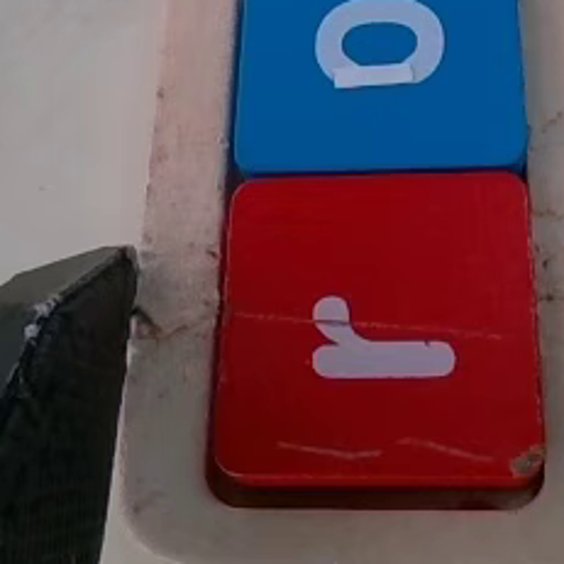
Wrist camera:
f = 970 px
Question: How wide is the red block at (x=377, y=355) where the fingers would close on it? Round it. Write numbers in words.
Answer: three centimetres

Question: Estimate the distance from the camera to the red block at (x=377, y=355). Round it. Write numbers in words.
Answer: nine centimetres

